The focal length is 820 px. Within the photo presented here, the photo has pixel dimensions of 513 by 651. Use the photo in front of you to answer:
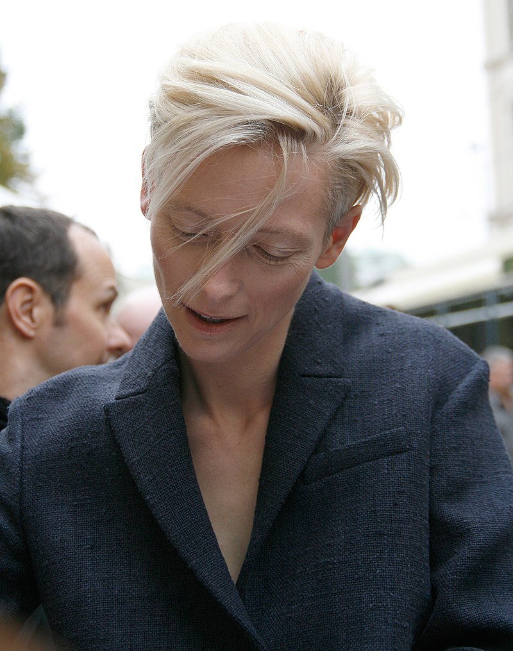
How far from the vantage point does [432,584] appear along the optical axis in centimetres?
170

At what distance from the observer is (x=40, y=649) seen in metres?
1.59

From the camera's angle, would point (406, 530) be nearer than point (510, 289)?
Yes

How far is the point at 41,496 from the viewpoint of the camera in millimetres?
1737

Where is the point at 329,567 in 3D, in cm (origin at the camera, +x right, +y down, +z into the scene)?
(15, 50, 171)

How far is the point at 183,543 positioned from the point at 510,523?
0.68 metres

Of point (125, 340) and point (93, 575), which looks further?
point (125, 340)

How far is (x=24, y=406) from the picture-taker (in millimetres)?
1841

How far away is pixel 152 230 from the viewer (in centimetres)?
158

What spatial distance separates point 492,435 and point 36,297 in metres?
1.39

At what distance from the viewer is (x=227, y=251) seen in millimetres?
1504

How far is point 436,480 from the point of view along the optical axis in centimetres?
175

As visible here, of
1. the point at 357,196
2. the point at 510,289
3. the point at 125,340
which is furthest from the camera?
the point at 510,289

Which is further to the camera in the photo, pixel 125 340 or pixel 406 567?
pixel 125 340

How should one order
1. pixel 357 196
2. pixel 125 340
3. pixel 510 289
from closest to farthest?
pixel 357 196
pixel 125 340
pixel 510 289

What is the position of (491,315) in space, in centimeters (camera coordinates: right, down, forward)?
(326, -14, 1138)

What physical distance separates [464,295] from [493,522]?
10294mm

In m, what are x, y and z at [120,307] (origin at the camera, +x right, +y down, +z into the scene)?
(-0.66, -0.09, 3.99)

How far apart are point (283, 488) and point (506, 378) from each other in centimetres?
678

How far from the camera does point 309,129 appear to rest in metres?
1.55

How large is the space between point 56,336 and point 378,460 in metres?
1.15

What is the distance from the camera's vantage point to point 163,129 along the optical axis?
1523 mm

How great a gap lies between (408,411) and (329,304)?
13.5 inches
